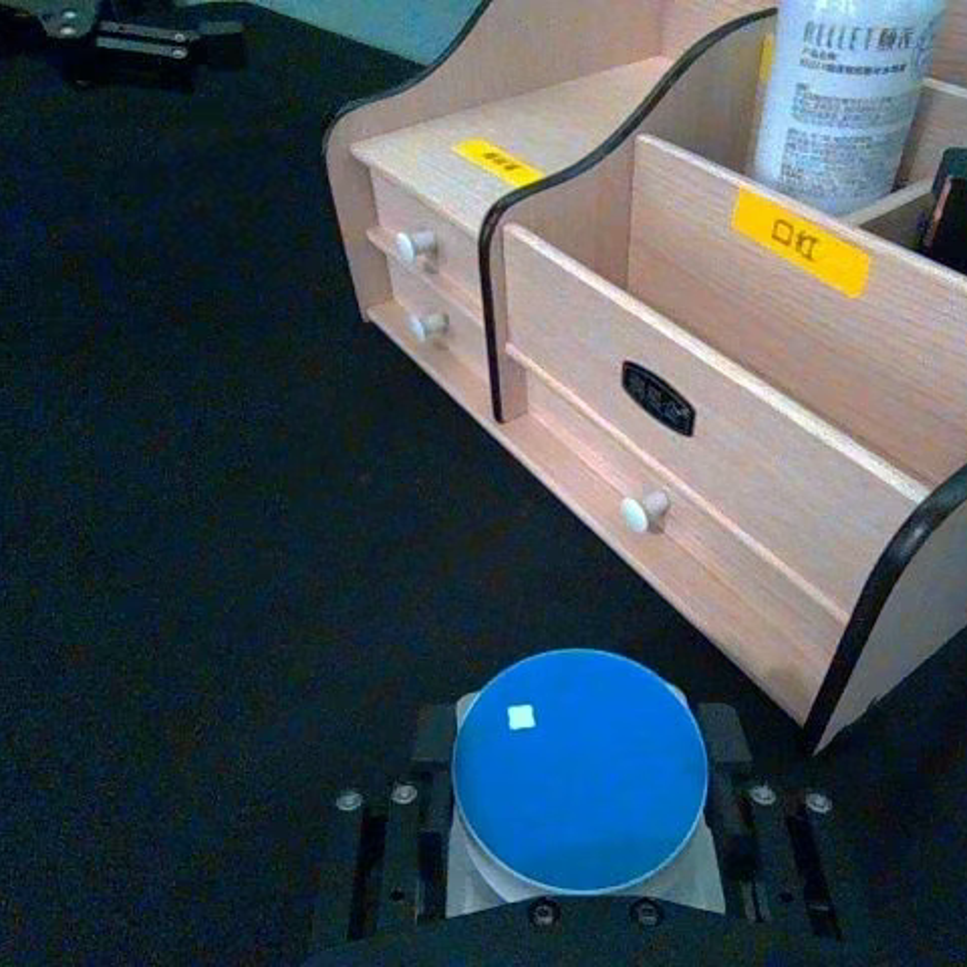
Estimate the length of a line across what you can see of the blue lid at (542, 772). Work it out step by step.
Physical size ≈ 4.5 cm
Opposite edges: (454, 772), (706, 772)
Size in pixels = 706 - 454 = 252 px
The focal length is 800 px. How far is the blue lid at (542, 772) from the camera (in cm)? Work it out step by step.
Depth = focal length × physical size / size in pixels = 800 × 4.5 / 252 = 14.3 cm
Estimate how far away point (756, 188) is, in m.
0.238
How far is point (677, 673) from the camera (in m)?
0.243
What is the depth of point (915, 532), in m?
0.161
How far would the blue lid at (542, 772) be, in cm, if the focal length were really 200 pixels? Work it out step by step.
Depth = focal length × physical size / size in pixels = 200 × 4.5 / 252 = 3.6 cm
